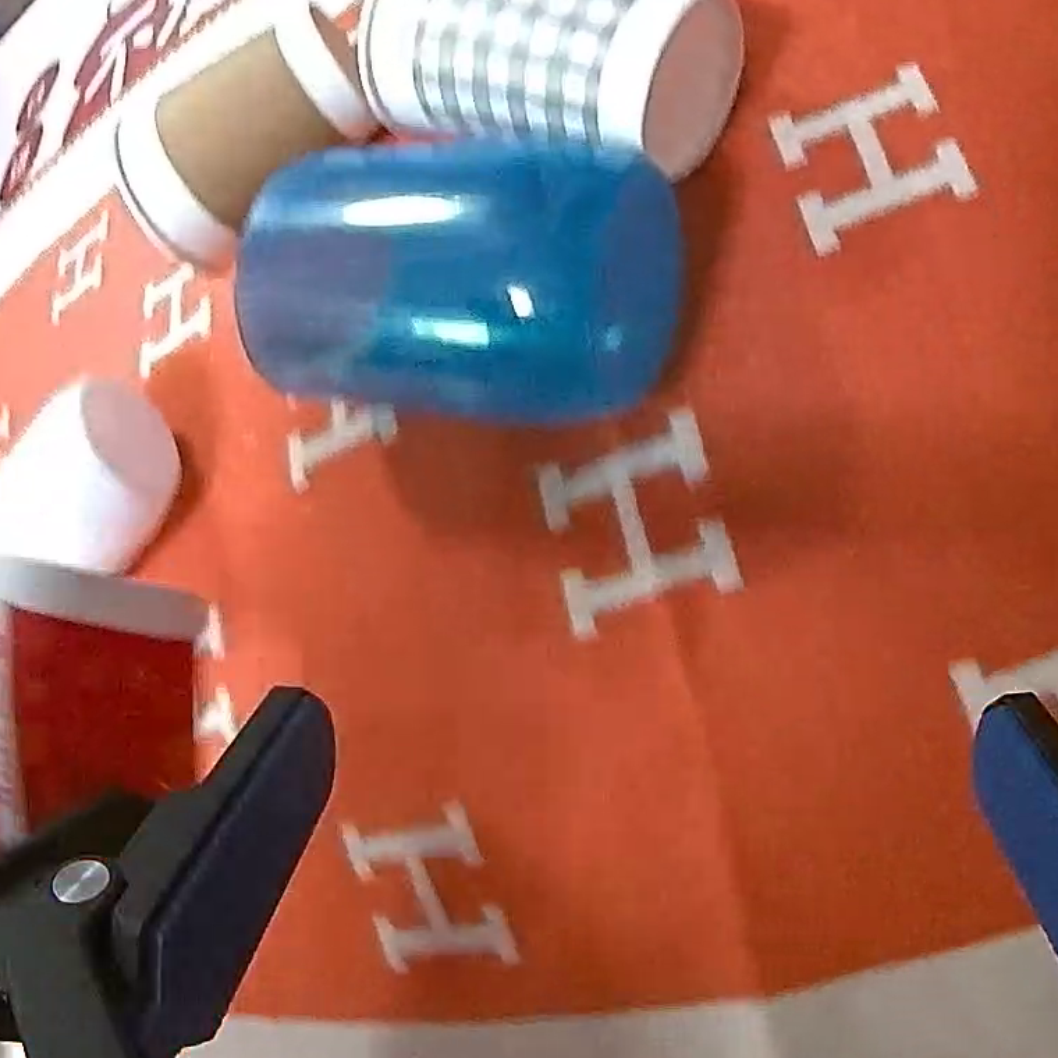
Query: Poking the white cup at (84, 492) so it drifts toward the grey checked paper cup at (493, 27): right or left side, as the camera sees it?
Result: Left.
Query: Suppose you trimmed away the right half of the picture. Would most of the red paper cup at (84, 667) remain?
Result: Yes.
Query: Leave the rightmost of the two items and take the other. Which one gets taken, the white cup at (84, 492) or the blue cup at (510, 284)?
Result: The white cup.
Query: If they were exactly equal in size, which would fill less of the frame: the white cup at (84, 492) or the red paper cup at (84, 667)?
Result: The white cup.
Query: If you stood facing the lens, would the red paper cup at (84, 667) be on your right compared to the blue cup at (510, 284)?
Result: Yes.
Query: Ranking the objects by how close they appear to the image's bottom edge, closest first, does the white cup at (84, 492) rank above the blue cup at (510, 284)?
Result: Yes.
